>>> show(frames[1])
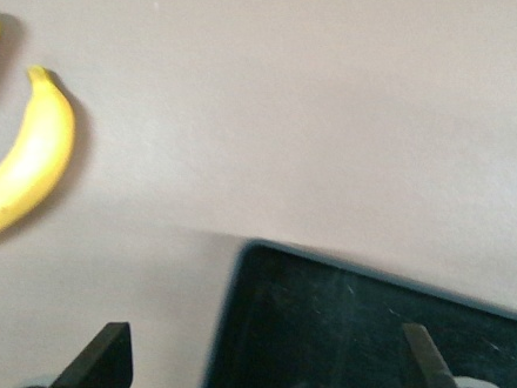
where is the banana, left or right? left
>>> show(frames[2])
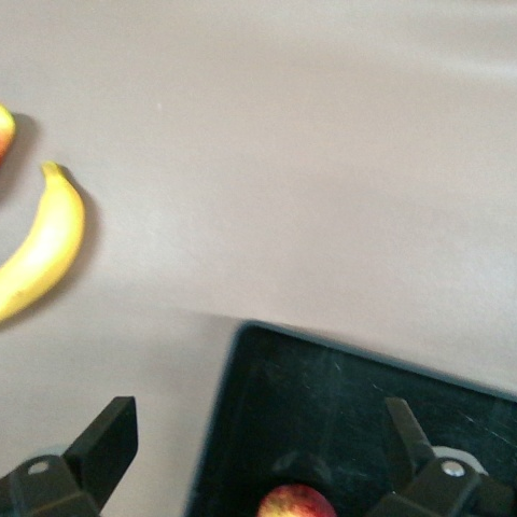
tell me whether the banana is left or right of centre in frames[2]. left
